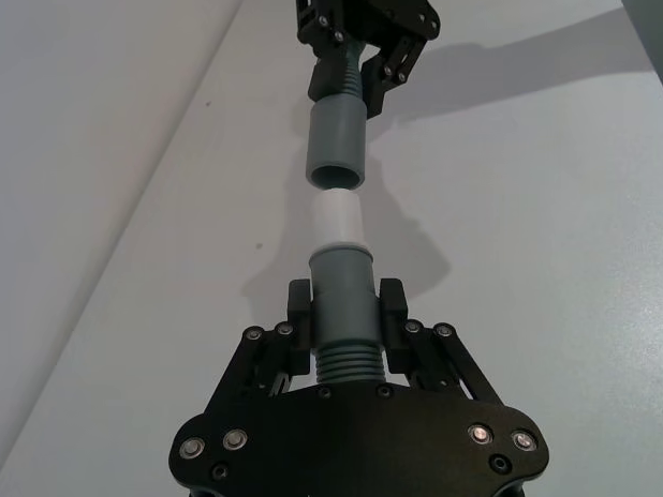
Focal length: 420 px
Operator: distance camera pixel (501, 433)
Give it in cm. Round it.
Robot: 11
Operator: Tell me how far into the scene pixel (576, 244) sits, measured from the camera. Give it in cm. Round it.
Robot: 27
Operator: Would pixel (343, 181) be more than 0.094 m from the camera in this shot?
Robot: Yes.
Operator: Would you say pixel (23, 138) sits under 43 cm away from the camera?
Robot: Yes.
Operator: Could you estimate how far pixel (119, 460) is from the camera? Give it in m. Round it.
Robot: 0.25
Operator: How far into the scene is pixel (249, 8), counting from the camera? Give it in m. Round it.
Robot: 0.59
